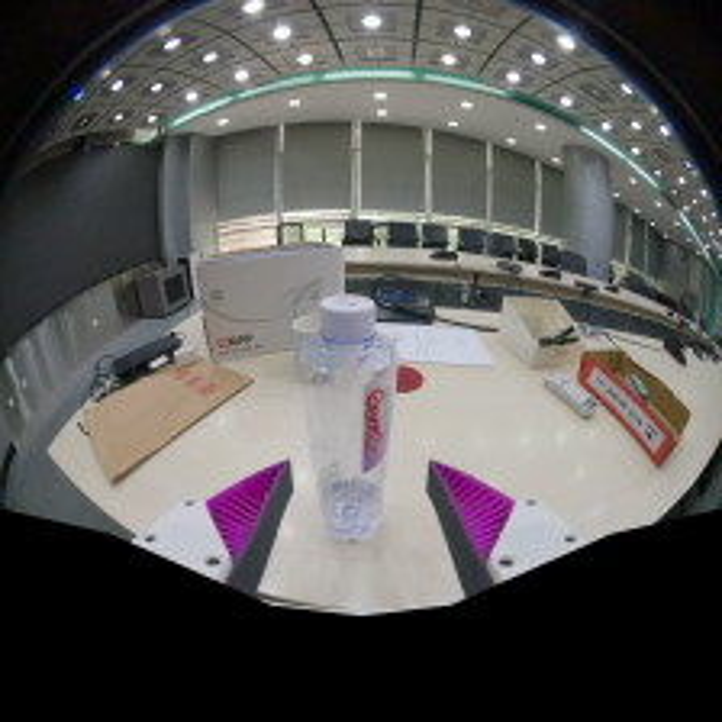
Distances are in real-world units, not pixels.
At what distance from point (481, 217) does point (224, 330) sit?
18.715 ft

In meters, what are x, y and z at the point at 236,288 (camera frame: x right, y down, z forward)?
(-0.250, -0.141, 0.508)

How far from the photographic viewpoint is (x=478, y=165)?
421.9 cm

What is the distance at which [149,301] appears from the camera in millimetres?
2970

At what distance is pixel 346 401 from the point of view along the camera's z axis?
16.1cm

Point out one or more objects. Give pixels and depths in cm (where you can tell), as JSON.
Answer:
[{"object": "pale bench", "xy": [549, 468], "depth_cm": 30.9}, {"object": "water bottle", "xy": [349, 420]}]

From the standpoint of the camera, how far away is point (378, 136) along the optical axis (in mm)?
3895

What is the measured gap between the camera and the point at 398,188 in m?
4.41

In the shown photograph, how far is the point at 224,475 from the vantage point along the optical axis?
309 millimetres

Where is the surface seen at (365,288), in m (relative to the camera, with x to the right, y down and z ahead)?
(0.022, -0.504, 1.956)

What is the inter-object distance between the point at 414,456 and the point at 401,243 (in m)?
4.70

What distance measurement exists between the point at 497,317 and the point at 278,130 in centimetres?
524.0

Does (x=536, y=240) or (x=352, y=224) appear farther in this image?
(x=536, y=240)

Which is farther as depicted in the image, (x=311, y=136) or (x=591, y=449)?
(x=311, y=136)

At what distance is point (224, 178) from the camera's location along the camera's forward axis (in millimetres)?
3910

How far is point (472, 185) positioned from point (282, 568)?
5.98 meters

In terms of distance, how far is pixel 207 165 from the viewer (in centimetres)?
344.3

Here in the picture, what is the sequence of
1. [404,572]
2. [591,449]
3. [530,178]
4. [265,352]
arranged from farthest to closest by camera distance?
[530,178] > [265,352] > [591,449] > [404,572]
